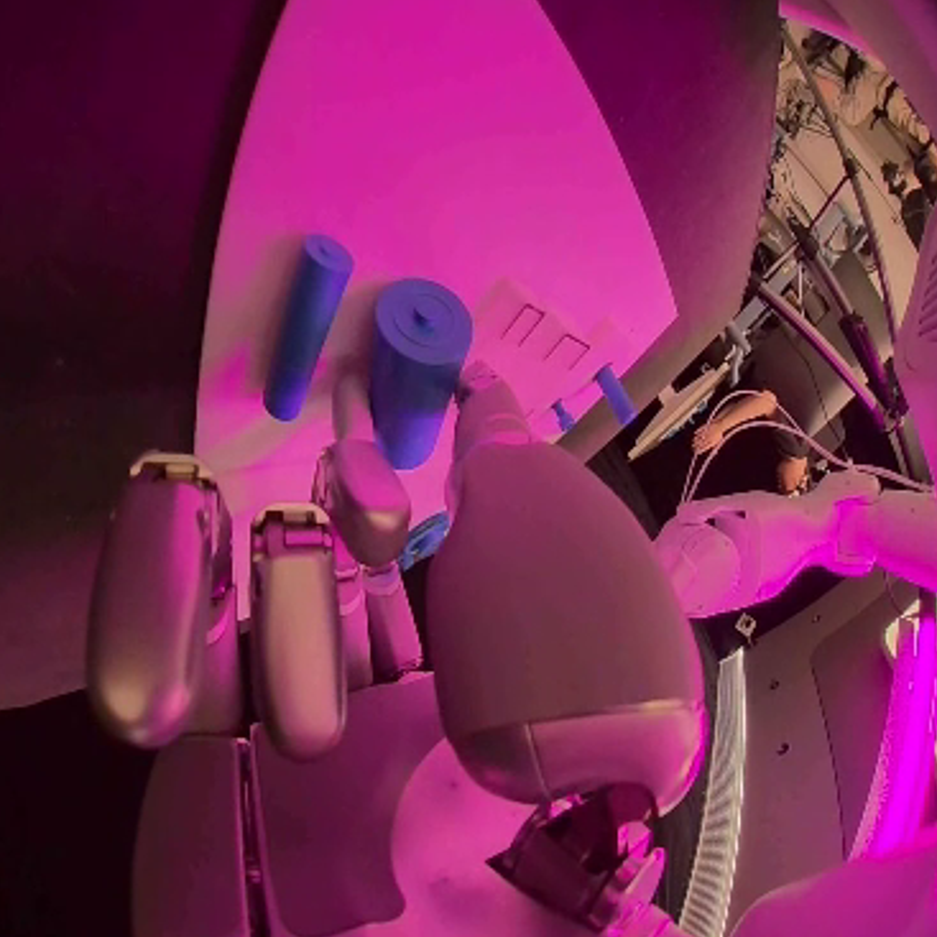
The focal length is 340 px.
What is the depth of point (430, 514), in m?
0.35
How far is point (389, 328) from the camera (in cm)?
10.1
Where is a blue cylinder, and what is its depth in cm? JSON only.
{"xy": [325, 264], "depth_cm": 7.7}
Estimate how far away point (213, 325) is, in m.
0.09
